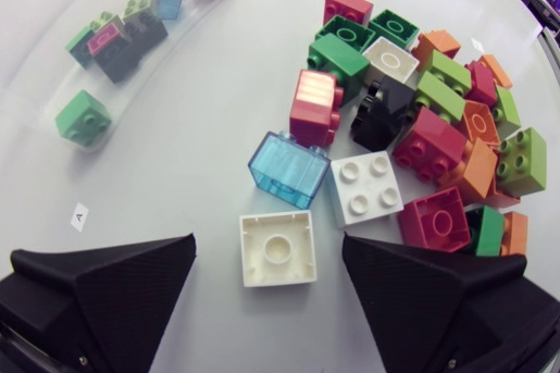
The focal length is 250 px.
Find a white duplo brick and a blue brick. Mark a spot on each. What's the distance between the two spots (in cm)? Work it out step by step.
White duplo brick: at (277, 249), depth ≈ 10.5 cm
Blue brick: at (289, 169), depth ≈ 10.3 cm
Difference across the image ≈ 3.5 cm
Depth difference = 10.5 − 10.3 = 0.2 cm
Distance = √(difference across the image² + depth difference²) = √(3.5² + 0.2²) = 3.5 cm
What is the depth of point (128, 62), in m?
0.14
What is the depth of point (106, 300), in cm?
4.6
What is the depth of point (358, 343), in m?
0.10
